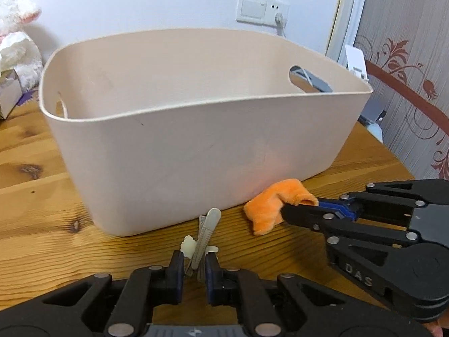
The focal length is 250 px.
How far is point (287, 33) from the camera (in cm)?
62.3
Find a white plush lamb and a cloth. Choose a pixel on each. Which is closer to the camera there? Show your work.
White plush lamb: pixel (10, 34), depth ≈ 29.7 cm
Cloth: pixel (275, 206), depth ≈ 19.4 cm
Depths: 19.4 < 29.7
Answer: cloth
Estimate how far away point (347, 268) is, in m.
0.118
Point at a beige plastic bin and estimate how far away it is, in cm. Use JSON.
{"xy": [194, 139], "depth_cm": 13.3}
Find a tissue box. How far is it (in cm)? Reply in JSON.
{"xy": [2, 95], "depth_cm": 29.5}
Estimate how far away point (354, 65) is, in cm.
51.4
